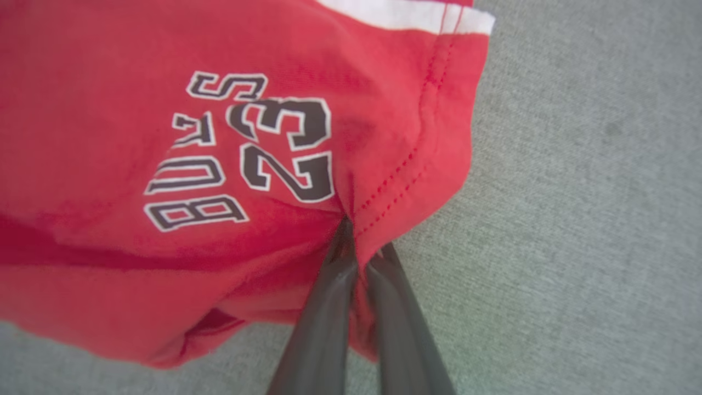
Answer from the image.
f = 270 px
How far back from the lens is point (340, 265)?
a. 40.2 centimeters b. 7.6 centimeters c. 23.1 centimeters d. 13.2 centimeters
b
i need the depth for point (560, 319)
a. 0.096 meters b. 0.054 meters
a
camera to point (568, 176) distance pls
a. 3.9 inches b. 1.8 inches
a
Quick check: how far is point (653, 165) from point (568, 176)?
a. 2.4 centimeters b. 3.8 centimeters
b
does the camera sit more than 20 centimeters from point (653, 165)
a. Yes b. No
b
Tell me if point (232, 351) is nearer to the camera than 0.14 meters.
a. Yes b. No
a
